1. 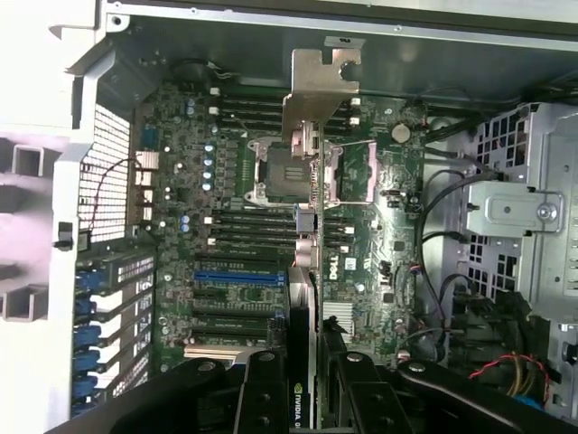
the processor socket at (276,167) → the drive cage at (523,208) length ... 239 mm
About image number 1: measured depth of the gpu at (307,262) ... 154 mm
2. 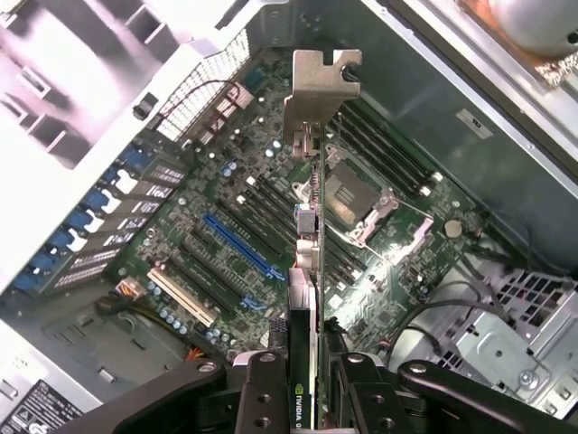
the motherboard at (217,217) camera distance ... 385 mm
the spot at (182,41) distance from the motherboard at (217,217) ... 202 mm
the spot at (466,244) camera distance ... 395 mm
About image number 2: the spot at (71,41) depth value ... 392 mm
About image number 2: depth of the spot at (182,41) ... 397 mm
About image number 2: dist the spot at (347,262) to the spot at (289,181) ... 107 mm
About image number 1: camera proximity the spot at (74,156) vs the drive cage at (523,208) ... the spot at (74,156)
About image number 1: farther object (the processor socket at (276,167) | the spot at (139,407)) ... the processor socket at (276,167)
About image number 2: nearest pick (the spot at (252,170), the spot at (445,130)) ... the spot at (445,130)
